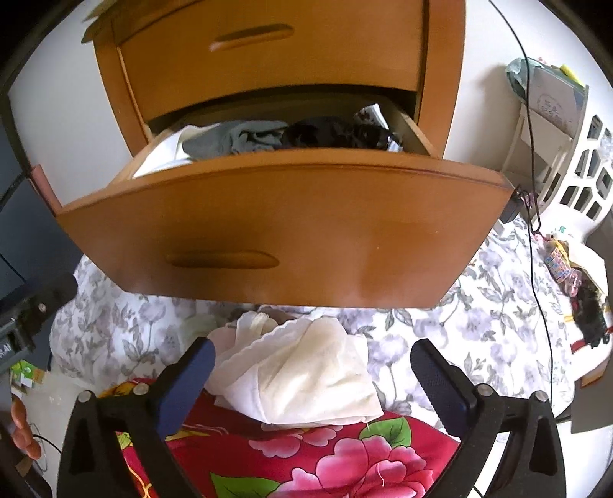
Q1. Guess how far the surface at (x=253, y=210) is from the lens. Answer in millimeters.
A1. 125 millimeters

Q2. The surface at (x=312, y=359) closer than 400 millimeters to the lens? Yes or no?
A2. yes

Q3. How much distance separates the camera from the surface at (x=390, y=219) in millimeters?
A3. 122 millimeters

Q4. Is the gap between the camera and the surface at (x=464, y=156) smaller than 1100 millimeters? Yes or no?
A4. yes

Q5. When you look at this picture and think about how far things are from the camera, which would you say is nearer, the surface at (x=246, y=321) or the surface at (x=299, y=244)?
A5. the surface at (x=299, y=244)

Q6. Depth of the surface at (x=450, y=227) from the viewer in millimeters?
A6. 120 millimeters

